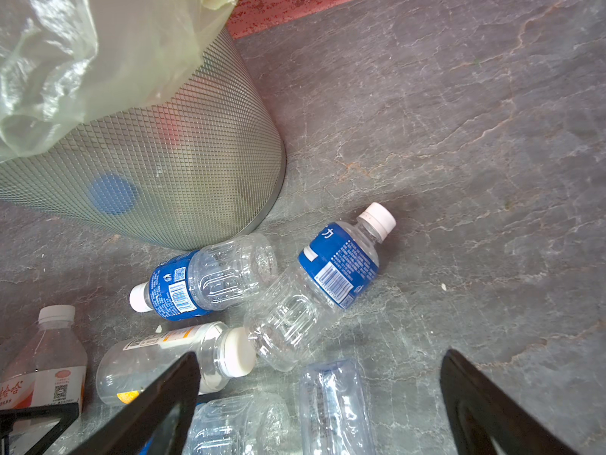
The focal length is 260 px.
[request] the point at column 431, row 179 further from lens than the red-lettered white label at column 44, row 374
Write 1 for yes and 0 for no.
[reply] 0
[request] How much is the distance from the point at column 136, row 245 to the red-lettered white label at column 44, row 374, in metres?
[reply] 0.163 m
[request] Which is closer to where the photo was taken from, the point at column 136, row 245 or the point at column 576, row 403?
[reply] the point at column 576, row 403
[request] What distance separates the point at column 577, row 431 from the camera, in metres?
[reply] 0.176 m
